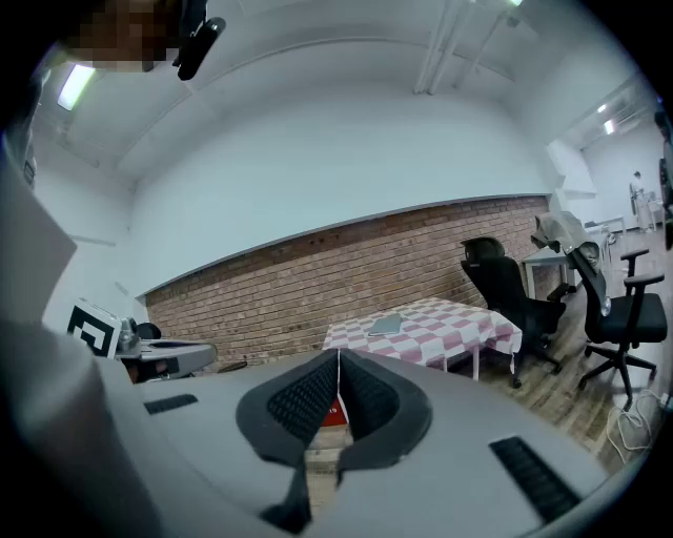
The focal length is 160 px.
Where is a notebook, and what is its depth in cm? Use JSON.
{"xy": [386, 326], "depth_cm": 79.0}
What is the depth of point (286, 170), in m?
1.056
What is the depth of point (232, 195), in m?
1.059
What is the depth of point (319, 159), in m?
1.054
